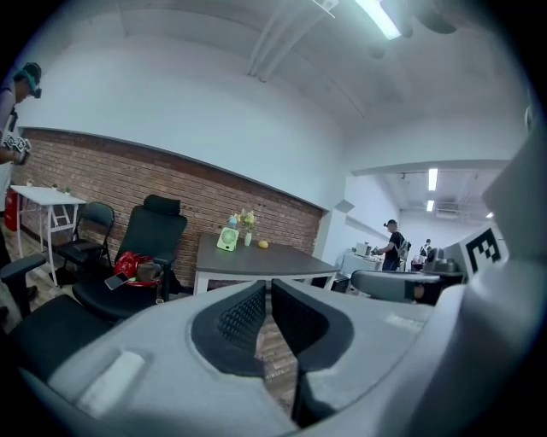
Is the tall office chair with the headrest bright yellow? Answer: No, it's dark, close to black.
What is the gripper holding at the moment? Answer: The gripper isn't holding anything.
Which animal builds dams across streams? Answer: The beaver.
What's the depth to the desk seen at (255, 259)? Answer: 0.9 meters
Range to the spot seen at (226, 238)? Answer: 0.9 meters
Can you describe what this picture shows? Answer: A fisheye view from a gripper shows a bright room with a part-brick wall, tables, dark chairs and a few people standing around.
